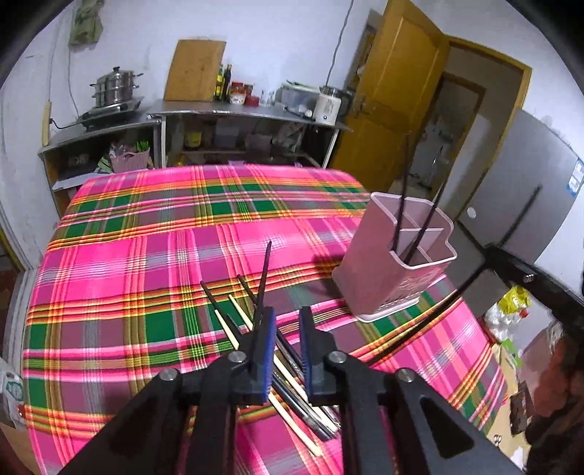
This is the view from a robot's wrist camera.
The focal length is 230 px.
- Tell me if pixel (x=416, y=269) is nearer to the camera than 0.14 metres. Answer yes or no.
= no
- Could you check if pixel (x=258, y=74) is closer to the camera than 2 metres? Answer yes or no.
= yes
- For this photo, is pixel (x=252, y=107) or the pink utensil holder at (x=392, y=267) closer to the camera?
= pink utensil holder at (x=392, y=267)
- Which is further off, pixel (x=412, y=303) or pixel (x=299, y=344)?
= pixel (x=412, y=303)
- Estimate the camera's range to pixel (x=222, y=341). I need it in m. Just the number.
= 0.223
